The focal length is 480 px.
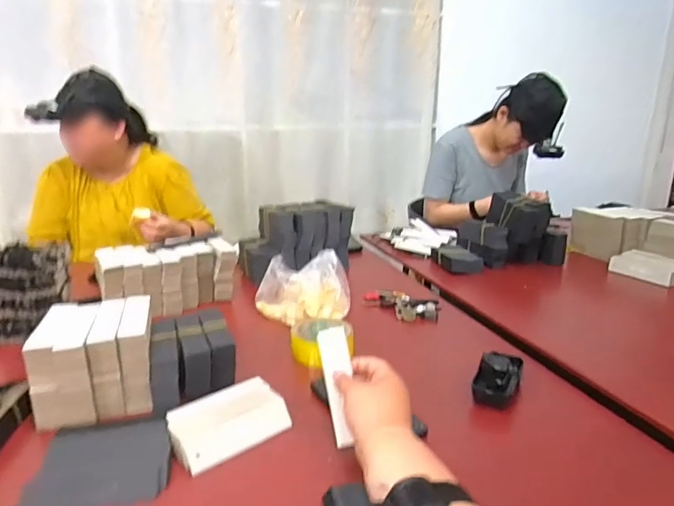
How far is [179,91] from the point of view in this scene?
1.75m

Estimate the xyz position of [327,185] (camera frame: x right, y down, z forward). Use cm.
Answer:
(-4.2, -28.5, 202.6)

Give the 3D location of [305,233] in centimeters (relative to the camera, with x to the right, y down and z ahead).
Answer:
(-7.0, -4.2, 105.3)

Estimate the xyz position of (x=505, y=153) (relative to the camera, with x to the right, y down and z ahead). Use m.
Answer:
(0.587, -0.347, 1.657)

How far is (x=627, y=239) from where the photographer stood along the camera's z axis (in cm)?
112.8

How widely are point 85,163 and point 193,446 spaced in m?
1.12

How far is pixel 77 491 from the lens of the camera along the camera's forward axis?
0.47 metres

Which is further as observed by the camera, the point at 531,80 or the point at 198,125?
the point at 198,125

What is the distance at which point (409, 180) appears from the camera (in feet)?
6.92

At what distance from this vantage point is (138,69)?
1665 millimetres

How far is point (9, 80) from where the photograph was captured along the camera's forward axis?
1600 millimetres

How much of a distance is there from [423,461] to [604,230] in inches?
35.51

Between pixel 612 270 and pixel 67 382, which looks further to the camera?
pixel 612 270

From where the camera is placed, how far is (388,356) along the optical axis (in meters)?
0.91

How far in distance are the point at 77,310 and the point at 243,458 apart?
32.1 cm

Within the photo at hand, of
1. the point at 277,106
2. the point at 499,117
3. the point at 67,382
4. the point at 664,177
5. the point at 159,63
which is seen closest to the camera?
the point at 67,382

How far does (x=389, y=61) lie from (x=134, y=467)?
1.81 metres

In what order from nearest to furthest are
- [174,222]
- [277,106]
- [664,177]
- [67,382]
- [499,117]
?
[67,382] → [174,222] → [499,117] → [277,106] → [664,177]

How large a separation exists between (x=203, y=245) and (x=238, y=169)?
102.4cm

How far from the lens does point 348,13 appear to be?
1831 millimetres

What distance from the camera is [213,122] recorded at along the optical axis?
6.009ft

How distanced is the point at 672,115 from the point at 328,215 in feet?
7.13

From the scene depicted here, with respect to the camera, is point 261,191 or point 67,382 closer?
point 67,382
